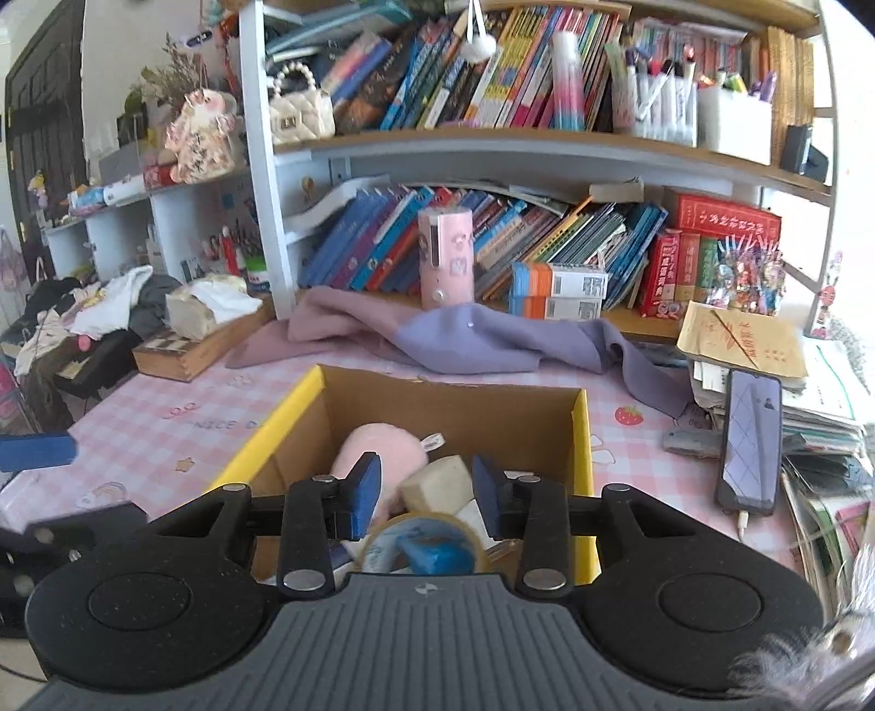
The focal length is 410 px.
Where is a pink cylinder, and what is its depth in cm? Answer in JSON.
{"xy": [446, 257], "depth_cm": 59.1}
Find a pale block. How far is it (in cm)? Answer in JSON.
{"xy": [438, 482], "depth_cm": 32.2}
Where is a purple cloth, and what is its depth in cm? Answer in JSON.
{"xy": [465, 339], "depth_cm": 54.9}
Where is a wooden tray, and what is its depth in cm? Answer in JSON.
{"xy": [186, 350], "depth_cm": 57.7}
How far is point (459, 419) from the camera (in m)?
0.358
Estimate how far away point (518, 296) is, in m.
0.608
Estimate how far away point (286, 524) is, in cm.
7.4
